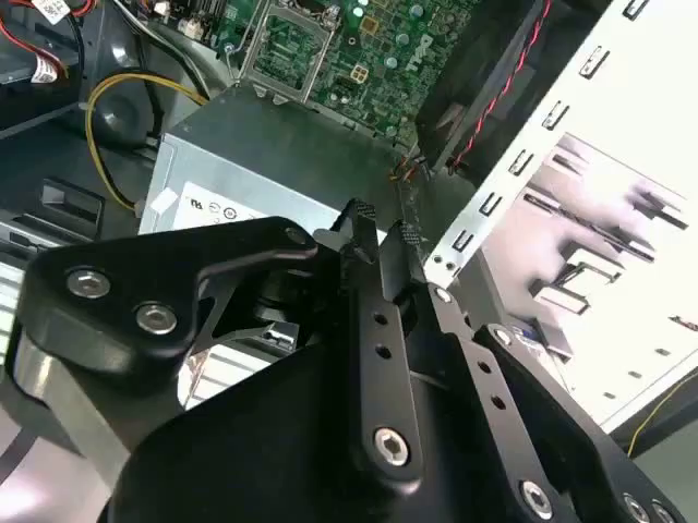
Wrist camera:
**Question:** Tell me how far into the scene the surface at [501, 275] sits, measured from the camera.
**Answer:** 41.0 centimetres

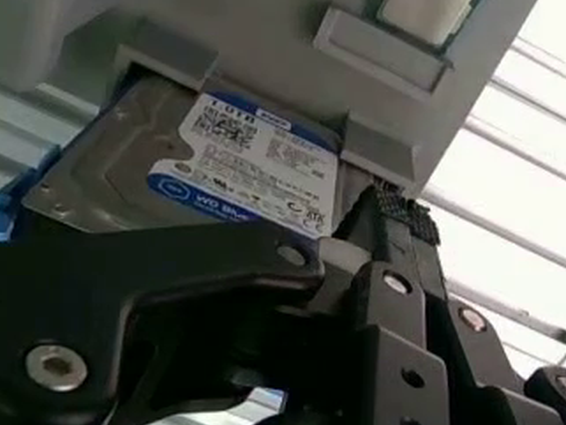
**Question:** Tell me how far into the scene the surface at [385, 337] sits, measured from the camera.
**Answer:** 10.0 centimetres

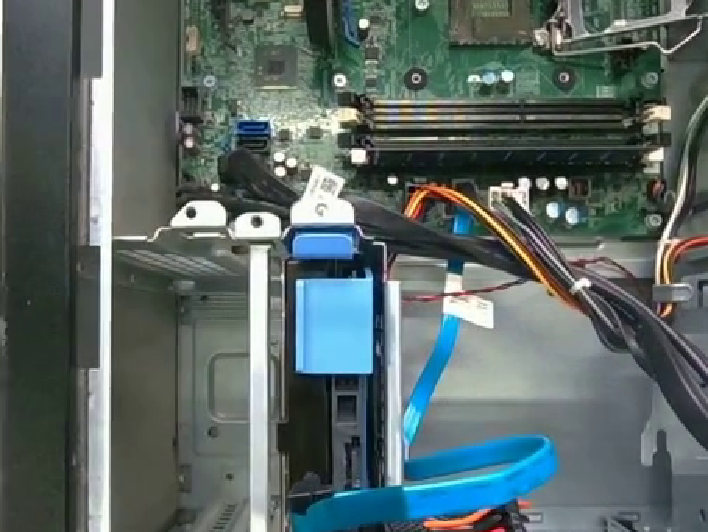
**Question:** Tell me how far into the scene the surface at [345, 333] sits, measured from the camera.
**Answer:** 16.9 centimetres

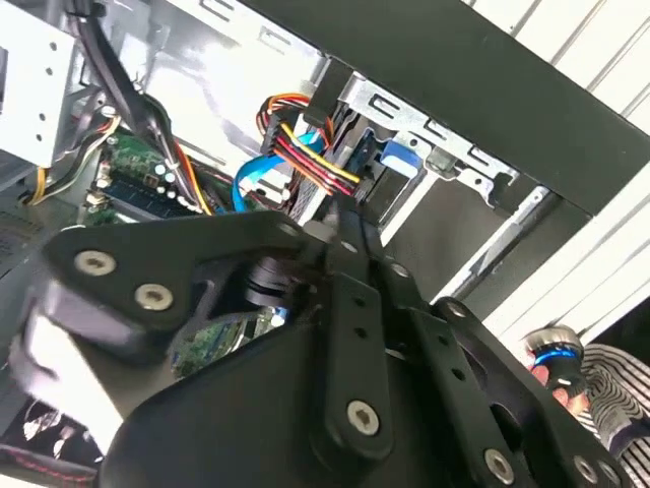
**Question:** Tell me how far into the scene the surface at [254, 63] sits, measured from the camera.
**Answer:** 30.5 centimetres

